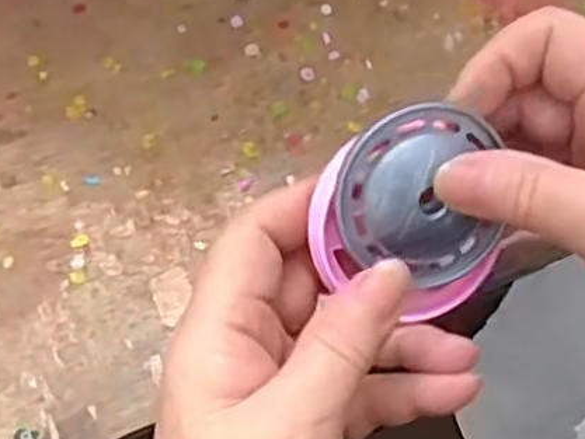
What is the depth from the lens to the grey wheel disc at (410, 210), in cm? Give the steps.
Opposite edges: (418, 103), (419, 288)
Actual span parallel to the image plane ~ 5.7 cm
Span in pixels = sqrt((419 - 418)**2 + (288 - 103)**2) = 185 px
Focal length ~ 860 px
Distance from the camera = focal length * actual span / span in pixels = 860 * 5.7 / 185 = 26.5 cm
